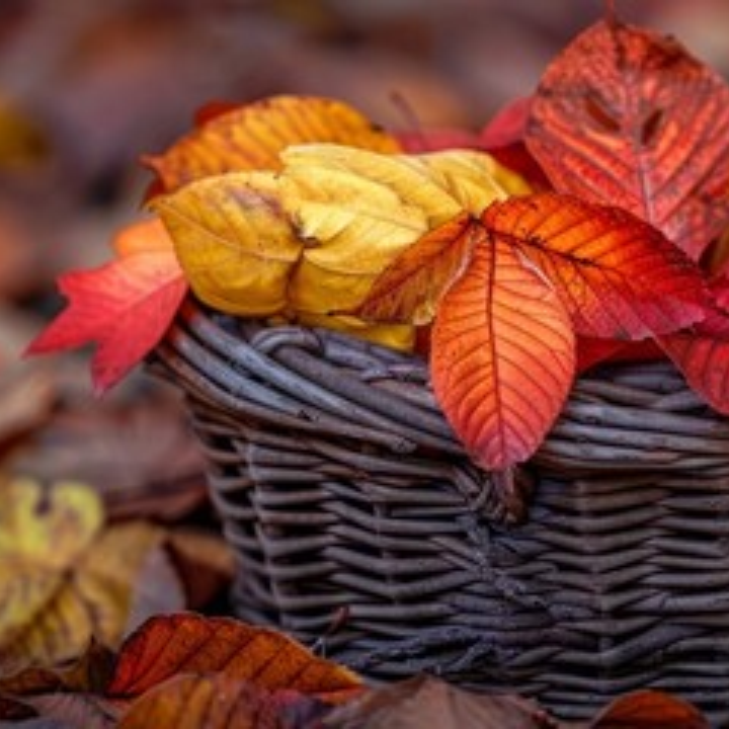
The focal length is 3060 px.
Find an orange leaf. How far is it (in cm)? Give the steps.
Position in the image: (262, 138)
Endpoints: (144, 162), (369, 119)
Size in the image = sqrt((369 - 144)^2 + (162 - 119)^2) = 229 px
True size: about 6.8 cm
Distance from the camera = focal length * true size / size in the image = 3060 * 6.8 / 229 = 90.9 cm
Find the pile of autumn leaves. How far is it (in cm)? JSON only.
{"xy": [636, 247], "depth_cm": 82.8}
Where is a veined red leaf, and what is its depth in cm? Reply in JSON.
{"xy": [639, 132], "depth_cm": 87.9}
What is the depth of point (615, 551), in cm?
84.9
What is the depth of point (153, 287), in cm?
89.7
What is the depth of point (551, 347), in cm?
81.5
